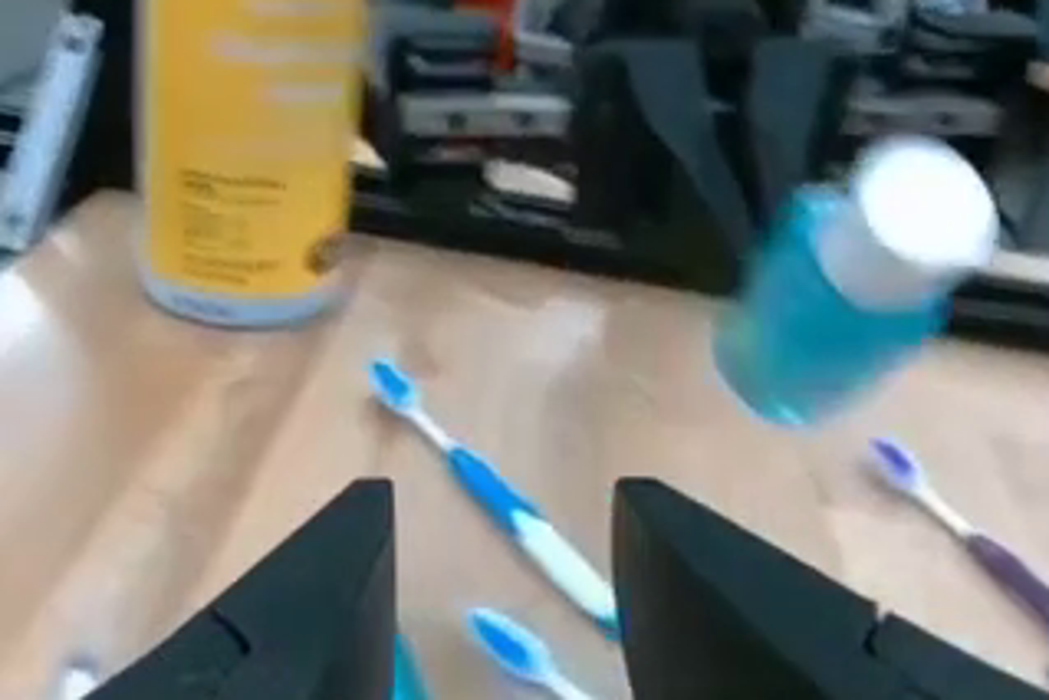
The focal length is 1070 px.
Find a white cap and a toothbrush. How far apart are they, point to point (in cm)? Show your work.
White cap: at (909, 234), depth ≈ 17.0 cm
Toothbrush: at (537, 540), depth ≈ 40.0 cm
Offset across the image ≈ 9.8 cm
Depth offset = 40.0 - 17.0 = 23.0 cm
Distance = √(offset across the image² + depth offset²) = √(9.8² + 23.0²) = 25.0 cm
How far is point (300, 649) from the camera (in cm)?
6.8
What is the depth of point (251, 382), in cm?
49.3
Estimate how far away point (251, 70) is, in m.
0.477
